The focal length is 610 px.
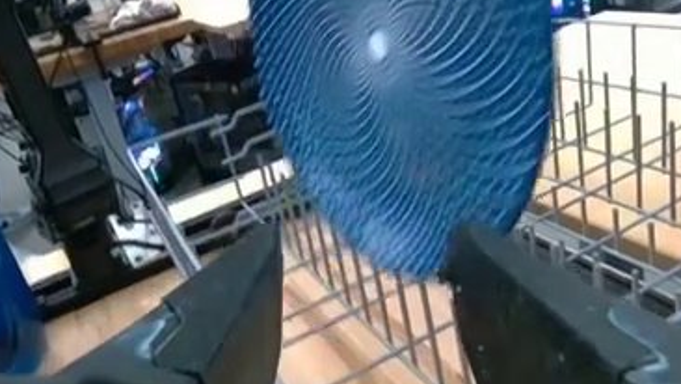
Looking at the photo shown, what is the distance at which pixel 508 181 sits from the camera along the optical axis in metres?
0.239

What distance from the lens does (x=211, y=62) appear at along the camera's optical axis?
291.1 centimetres

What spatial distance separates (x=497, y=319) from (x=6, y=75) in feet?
2.076

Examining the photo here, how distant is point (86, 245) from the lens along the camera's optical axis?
0.677 metres

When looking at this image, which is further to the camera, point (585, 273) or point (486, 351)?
point (585, 273)

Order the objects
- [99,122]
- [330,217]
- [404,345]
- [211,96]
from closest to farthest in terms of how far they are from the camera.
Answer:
[330,217] → [404,345] → [99,122] → [211,96]

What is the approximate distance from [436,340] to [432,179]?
27.8 cm

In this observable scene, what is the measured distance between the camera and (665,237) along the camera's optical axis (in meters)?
0.573

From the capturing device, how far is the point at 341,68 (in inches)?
12.14

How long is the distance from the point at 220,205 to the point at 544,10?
665 millimetres

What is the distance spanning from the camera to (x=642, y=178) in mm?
633

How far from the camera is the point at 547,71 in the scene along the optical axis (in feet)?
0.694

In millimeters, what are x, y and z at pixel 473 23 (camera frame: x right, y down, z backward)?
(51, -65, -232)

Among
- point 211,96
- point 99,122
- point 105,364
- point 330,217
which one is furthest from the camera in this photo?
point 211,96

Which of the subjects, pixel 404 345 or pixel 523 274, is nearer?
pixel 523 274

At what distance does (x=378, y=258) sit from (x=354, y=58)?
100 mm

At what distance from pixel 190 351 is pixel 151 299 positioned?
65.4cm

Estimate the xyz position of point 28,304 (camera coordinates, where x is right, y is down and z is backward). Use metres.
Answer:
(-0.315, 0.114, -0.602)

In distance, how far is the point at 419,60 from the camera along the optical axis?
0.262 m

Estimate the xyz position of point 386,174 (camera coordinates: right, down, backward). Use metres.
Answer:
(0.022, -0.009, -0.298)

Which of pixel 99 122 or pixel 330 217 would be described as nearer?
pixel 330 217

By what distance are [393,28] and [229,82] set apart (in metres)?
2.580

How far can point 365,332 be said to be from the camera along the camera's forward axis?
54.6 centimetres
